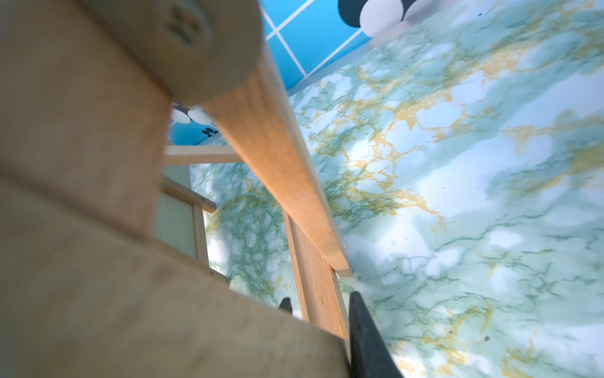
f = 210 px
Please tell me the depth of the surface at [458, 134] as seen from the camera.
~18.7 cm
Where along the depth axis is the surface at [193, 248], counting from the camera?
~31.8 cm
Looking from the camera, how much further away is the surface at [384, 262] than the surface at [506, 175]?
~3.6 cm
